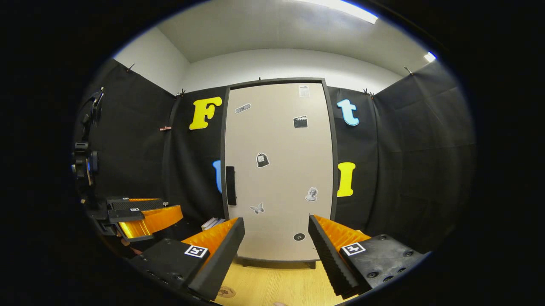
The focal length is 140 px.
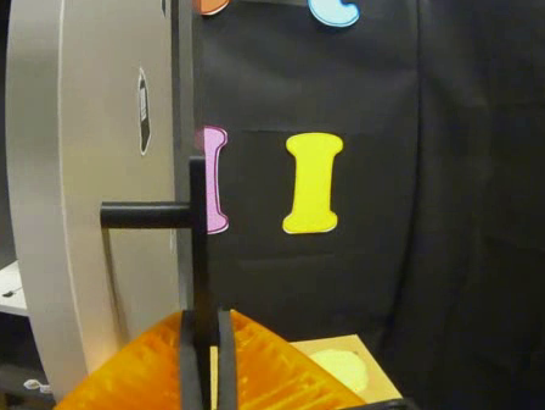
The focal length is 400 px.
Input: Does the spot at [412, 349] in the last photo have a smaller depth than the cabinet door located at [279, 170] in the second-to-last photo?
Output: Nope
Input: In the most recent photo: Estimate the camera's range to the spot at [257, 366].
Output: 10.5 centimetres
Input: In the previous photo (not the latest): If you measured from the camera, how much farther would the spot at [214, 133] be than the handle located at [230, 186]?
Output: 51.8 centimetres
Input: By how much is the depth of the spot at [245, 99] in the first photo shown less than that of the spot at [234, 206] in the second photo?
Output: 47.1 centimetres
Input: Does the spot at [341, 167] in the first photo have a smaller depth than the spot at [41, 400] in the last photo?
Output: Nope
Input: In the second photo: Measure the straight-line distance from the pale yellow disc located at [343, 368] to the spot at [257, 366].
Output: 59.5 centimetres
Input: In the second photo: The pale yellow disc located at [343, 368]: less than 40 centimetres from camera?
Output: Nope
